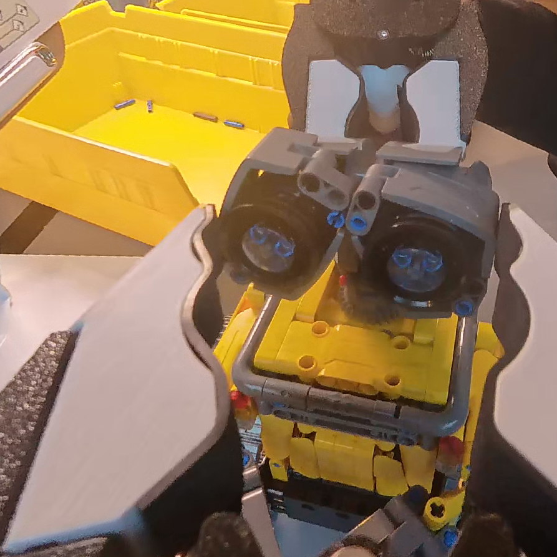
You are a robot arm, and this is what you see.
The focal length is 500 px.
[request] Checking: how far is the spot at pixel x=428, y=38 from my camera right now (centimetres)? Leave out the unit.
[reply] 22.1
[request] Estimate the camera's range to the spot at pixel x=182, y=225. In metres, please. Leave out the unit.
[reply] 0.126
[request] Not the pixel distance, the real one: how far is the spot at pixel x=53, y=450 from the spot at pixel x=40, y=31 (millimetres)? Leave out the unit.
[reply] 292
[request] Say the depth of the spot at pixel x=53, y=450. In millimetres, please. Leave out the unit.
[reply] 77
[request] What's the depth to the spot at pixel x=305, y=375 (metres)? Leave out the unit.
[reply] 0.176
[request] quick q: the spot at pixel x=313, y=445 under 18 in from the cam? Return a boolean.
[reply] true
